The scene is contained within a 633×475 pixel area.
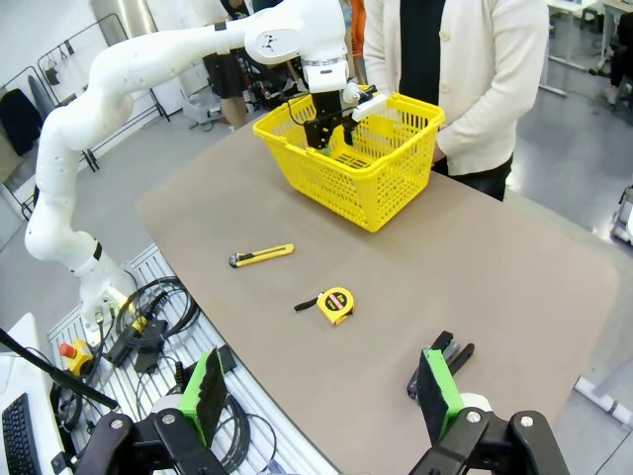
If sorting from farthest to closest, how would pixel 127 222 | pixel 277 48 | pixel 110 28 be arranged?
1. pixel 110 28
2. pixel 127 222
3. pixel 277 48

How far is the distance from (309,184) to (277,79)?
271.5 centimetres

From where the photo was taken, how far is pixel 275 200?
870 mm

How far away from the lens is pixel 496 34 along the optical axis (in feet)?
1.822

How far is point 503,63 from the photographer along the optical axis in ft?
1.878

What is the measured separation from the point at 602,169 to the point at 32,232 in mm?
2949

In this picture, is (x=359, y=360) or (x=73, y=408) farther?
(x=73, y=408)

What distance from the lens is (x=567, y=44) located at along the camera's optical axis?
2939 millimetres

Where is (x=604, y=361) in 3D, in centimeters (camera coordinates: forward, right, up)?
(112.5, 124.1, -50.3)

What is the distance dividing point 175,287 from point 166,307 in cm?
6.4

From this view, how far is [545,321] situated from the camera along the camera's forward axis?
1.662 ft

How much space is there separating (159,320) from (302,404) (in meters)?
0.539

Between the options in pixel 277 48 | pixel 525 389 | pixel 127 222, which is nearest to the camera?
pixel 525 389

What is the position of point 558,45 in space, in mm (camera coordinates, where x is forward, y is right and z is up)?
(3062, 2853, 2360)

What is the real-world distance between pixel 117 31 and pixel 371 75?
3675mm

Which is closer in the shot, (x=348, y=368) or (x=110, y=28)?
(x=348, y=368)

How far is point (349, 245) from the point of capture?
2.355 feet

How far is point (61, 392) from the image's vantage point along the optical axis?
0.779 meters

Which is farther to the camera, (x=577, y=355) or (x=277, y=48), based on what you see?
(x=277, y=48)

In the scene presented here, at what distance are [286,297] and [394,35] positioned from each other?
2.158 ft

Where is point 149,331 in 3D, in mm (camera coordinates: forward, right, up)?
(851, -437, -225)

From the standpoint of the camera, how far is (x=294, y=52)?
561 mm

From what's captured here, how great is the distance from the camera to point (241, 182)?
0.958 metres
